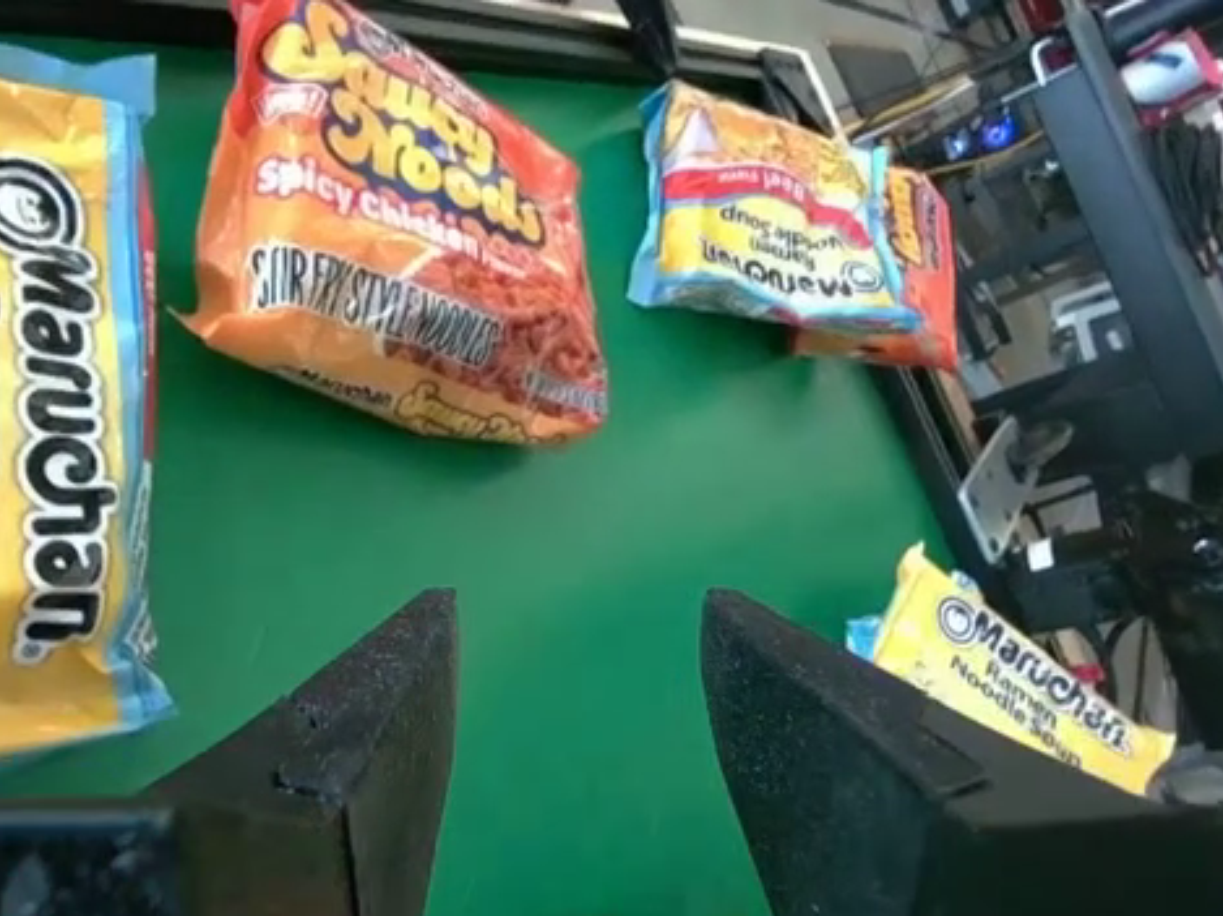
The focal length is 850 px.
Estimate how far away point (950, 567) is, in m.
0.50
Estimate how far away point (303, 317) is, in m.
0.19
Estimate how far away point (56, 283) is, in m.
0.16
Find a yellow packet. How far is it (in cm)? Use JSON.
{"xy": [947, 643], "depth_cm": 34.9}
